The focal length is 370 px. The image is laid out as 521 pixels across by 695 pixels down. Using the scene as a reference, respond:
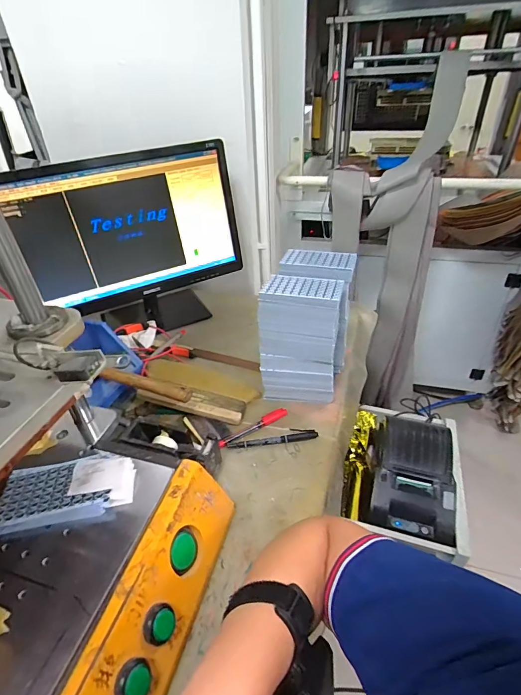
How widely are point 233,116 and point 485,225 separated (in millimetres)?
768

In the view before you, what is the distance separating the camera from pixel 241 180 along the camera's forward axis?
85.8 cm

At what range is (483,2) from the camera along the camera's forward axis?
1081mm

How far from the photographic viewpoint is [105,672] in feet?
1.01

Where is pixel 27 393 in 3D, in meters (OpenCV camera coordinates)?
(-0.209, 0.041, 0.335)

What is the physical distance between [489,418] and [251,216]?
129.5 cm

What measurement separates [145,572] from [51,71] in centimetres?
104.3

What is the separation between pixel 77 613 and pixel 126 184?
66.8 cm

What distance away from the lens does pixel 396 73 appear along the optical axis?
1.28m

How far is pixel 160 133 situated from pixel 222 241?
311 millimetres

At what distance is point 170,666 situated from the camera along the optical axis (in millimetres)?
352

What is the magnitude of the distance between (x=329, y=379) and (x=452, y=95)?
0.89 metres

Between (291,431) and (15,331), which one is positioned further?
(291,431)

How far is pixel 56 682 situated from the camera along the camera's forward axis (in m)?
0.29

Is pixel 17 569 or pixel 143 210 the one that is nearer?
pixel 17 569

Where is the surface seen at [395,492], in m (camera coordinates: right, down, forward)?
(0.234, 0.253, 0.649)

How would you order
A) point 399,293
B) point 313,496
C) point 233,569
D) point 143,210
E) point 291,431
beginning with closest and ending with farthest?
point 233,569 → point 313,496 → point 291,431 → point 143,210 → point 399,293

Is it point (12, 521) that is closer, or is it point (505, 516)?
point (12, 521)

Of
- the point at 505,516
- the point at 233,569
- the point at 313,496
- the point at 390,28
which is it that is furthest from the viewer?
the point at 505,516

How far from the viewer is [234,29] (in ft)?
2.34

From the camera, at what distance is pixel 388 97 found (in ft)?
4.45

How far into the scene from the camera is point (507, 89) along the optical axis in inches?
54.55

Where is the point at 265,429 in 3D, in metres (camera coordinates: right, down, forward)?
(0.008, 0.131, 0.596)
